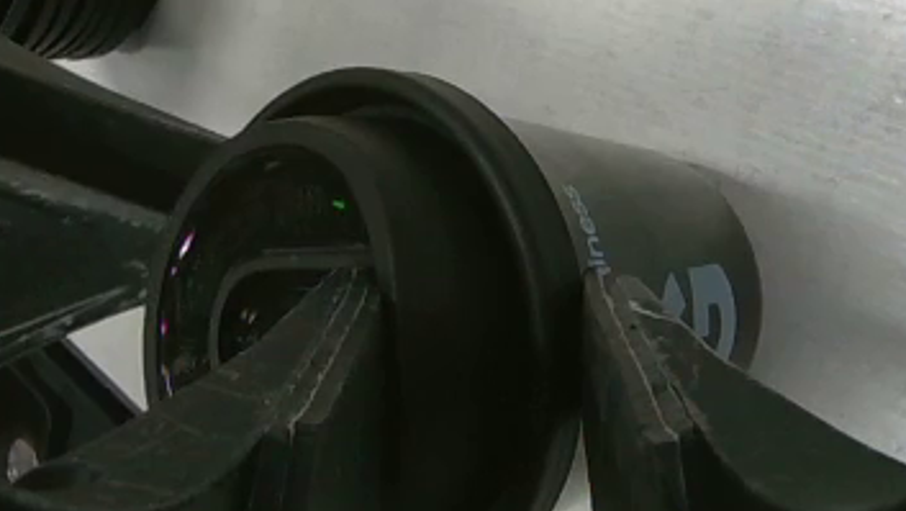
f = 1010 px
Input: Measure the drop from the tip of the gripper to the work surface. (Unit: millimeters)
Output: 93
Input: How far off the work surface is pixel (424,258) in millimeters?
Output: 107
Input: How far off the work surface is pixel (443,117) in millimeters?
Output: 95
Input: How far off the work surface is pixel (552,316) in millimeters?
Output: 92
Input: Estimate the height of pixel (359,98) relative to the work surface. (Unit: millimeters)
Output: 94
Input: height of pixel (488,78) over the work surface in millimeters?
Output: 0
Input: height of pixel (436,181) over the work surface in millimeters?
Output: 99
